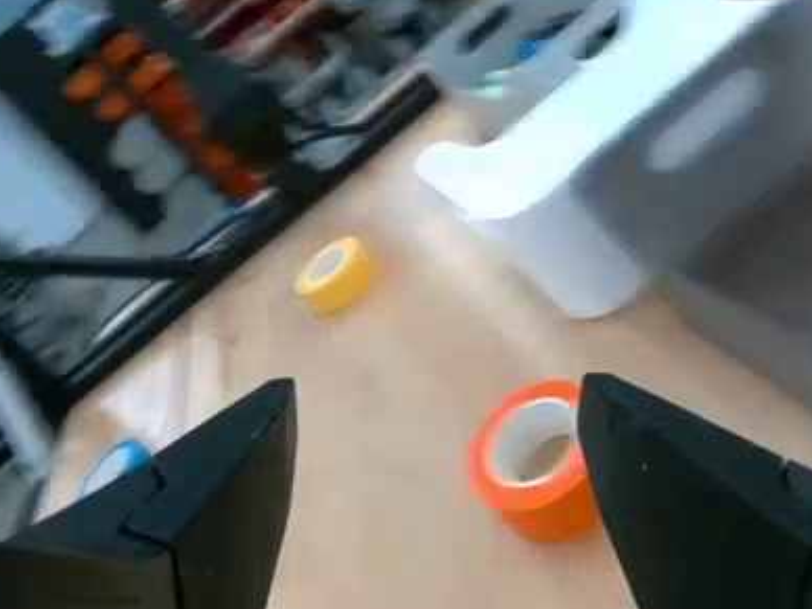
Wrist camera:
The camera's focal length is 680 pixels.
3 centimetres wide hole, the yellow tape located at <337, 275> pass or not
No

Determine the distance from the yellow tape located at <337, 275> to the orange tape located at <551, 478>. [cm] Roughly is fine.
Around 28 centimetres

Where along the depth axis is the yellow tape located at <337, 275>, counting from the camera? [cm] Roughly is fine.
Around 51 centimetres

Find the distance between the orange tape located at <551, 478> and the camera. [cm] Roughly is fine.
Around 26 centimetres

